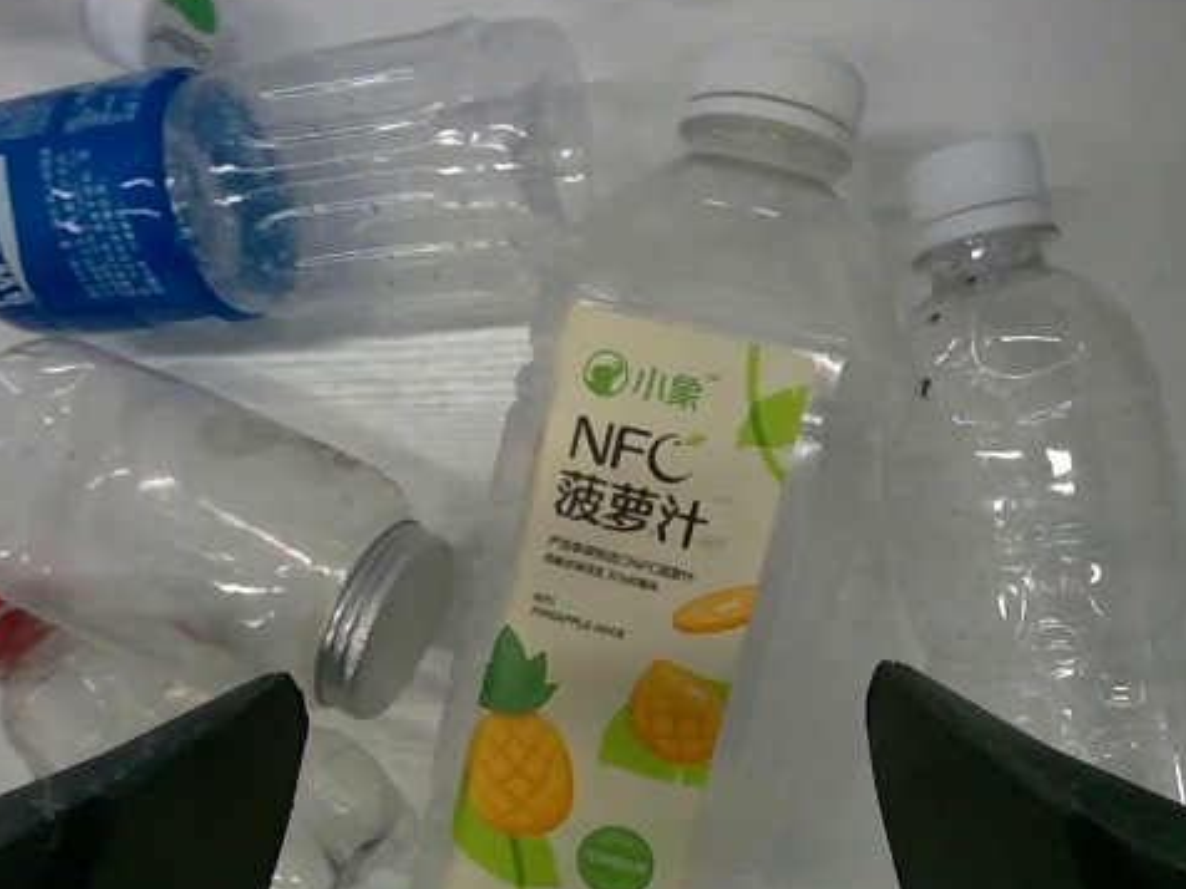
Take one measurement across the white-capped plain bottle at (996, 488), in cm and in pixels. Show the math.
True size ≈ 6.5 cm
Endpoints: (889, 503), (1175, 463)
Apparent size = √((1175 − 889)² + (503 − 463)²) = 289 px
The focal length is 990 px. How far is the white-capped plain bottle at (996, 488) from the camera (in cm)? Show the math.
Depth = focal length × true size ÷ apparent size = 990 × 6.5 ÷ 289 = 22.3 cm
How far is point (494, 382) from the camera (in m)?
0.289
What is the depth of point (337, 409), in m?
0.299
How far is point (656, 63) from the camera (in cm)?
27.2
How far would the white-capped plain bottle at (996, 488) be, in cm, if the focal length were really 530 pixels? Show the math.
Depth = focal length × true size ÷ apparent size = 530 × 6.5 ÷ 289 = 11.9 cm
